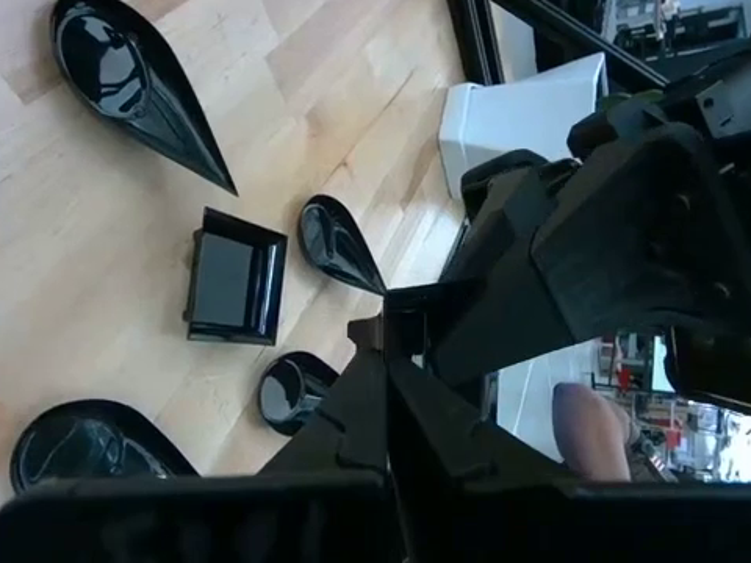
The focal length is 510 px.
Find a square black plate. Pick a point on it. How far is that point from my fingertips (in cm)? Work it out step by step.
Where the fingertips would meet: at (391, 374), depth ≈ 11.0 cm
Square black plate: at (240, 251), depth ≈ 26.5 cm
Forward = object depth − fingertip depth = 26.5 − 11.0 = 15.5 cm
Right of the fingertips ≈ -6.4 cm
Down from the fingertips ≈ -3.7 cm
Total distance = √(forward² + right² + down²) = √(15.5² + (-6.4)² + (-3.7)²) = 17.2 cm
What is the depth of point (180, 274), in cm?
24.3
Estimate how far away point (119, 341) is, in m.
0.217
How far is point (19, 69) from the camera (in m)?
0.180
